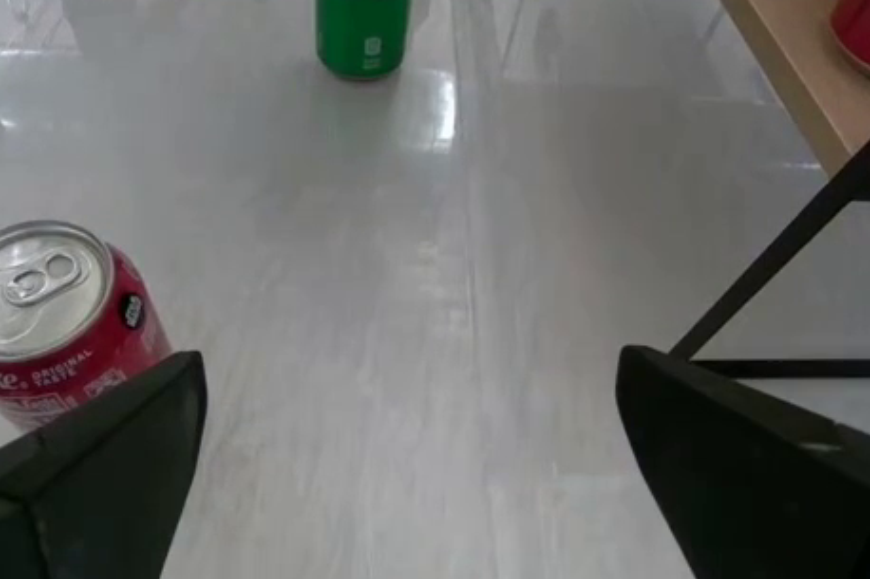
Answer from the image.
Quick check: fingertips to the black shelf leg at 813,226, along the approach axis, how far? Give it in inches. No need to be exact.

roughly 5in

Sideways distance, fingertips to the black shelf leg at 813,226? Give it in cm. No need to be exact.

16cm right

